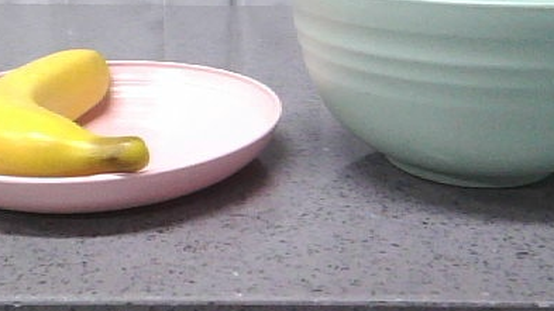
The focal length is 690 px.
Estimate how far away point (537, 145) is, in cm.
28.8
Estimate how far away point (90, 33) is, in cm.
84.9
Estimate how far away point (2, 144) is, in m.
0.28
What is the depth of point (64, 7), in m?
0.84
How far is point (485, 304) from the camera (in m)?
0.25
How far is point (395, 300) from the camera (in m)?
0.25
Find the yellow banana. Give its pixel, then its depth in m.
(26, 123), 0.285 m
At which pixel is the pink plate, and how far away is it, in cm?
(200, 120), 42.9 cm
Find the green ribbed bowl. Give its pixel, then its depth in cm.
(461, 69), 27.0 cm
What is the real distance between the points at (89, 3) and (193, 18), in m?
0.13
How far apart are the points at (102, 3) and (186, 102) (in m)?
0.45
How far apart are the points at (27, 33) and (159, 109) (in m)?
0.50
